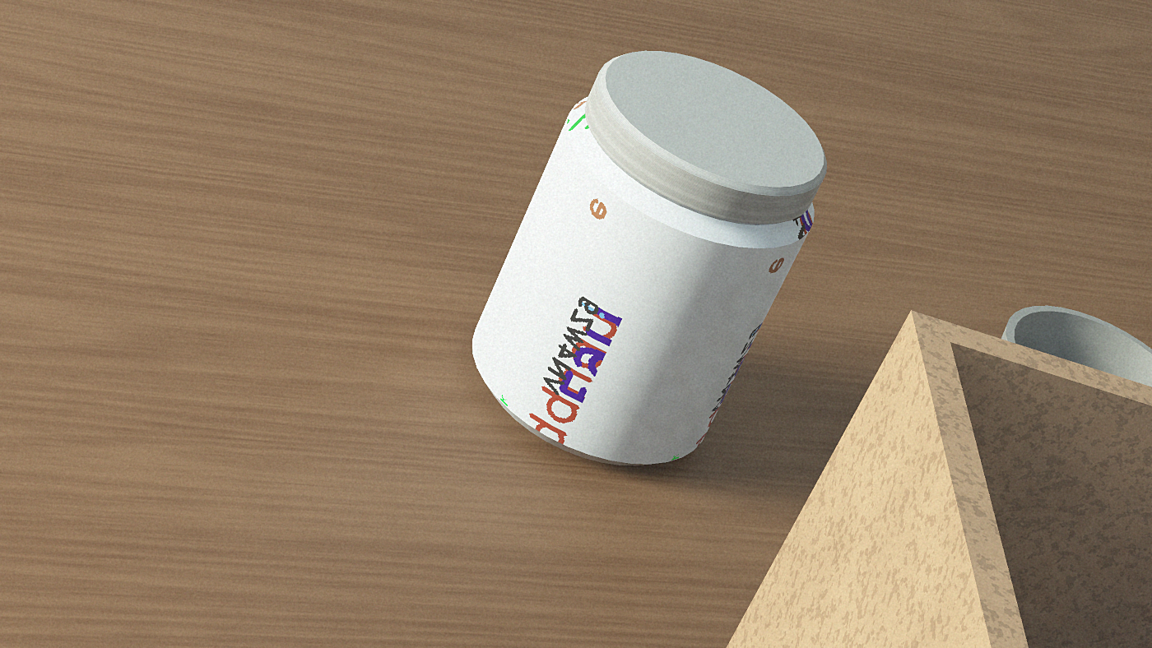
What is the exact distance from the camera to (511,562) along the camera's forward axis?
0.774m

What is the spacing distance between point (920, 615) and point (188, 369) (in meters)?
0.373

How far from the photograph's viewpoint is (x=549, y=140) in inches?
39.55

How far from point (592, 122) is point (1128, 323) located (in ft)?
1.184

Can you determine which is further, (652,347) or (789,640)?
(652,347)

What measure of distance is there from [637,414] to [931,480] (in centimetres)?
33.4

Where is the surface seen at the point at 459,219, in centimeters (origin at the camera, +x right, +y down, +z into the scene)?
(-4.3, -3.9, 92.9)

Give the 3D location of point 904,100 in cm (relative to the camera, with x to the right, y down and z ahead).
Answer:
(15.3, -10.4, 116.5)

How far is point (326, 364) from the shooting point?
823mm

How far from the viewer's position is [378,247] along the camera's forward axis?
892 mm

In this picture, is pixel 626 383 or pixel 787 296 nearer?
pixel 626 383

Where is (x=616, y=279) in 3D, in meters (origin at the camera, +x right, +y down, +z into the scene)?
(0.013, -0.014, 0.792)

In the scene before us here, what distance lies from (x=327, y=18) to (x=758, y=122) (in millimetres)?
267

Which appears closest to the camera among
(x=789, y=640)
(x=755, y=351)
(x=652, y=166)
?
(x=789, y=640)

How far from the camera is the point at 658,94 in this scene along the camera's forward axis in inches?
31.64

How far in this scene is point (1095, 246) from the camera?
1114 millimetres

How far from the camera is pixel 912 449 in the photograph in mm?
502

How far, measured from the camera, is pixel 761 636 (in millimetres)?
557

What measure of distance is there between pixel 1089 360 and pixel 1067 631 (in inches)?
12.09

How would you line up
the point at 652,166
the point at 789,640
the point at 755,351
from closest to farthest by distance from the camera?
1. the point at 789,640
2. the point at 652,166
3. the point at 755,351

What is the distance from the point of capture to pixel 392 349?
84.4 cm

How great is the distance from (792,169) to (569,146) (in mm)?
72
